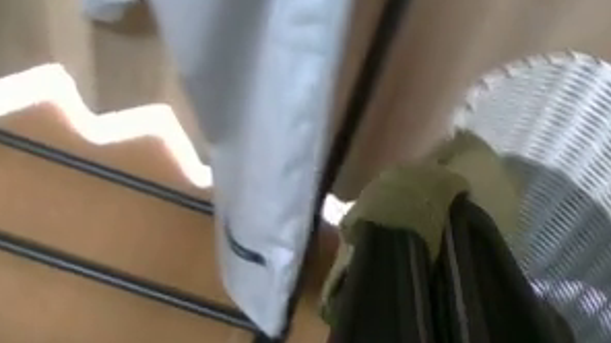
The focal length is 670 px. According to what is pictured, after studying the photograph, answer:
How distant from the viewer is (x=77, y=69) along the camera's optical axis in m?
0.944

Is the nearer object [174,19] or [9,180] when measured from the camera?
[174,19]

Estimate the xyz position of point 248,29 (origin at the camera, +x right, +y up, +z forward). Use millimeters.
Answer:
(-33, 85, 423)

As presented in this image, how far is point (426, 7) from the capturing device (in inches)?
30.13

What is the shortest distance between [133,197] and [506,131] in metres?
0.531

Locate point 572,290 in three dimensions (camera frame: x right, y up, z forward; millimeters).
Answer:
(346, -152, 822)

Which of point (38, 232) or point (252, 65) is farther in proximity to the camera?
point (38, 232)

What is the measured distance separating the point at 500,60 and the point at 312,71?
43.6 cm

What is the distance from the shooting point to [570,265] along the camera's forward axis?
0.824 meters

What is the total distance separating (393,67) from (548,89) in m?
0.200

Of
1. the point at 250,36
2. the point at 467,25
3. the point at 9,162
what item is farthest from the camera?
the point at 9,162

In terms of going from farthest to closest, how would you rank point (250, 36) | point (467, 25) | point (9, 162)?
point (9, 162) > point (467, 25) > point (250, 36)

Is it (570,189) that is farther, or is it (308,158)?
(570,189)

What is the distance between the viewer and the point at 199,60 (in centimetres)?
46.2

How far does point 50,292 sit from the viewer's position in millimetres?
877

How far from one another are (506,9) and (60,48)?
573 mm

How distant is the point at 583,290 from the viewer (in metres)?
0.809

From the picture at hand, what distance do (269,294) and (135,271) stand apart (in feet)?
1.345

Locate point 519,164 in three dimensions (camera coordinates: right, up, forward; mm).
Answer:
(262, 9, 799)

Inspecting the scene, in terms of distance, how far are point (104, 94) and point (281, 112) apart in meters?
0.609

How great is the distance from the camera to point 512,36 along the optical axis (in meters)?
0.744

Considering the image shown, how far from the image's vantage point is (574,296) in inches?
32.26

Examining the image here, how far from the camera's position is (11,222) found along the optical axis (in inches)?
36.30
